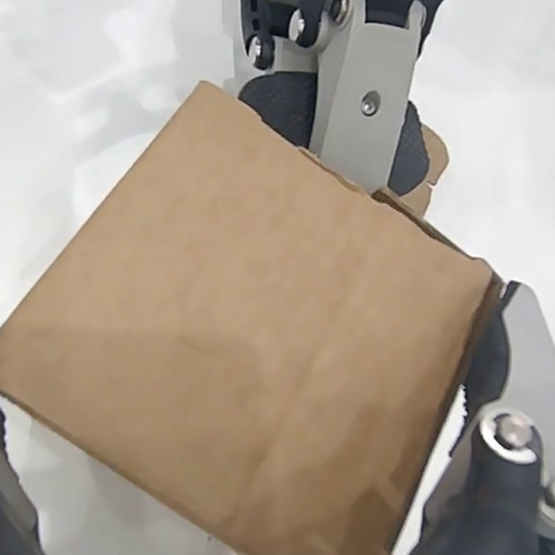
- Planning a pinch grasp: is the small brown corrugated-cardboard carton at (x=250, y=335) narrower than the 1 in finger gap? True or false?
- false
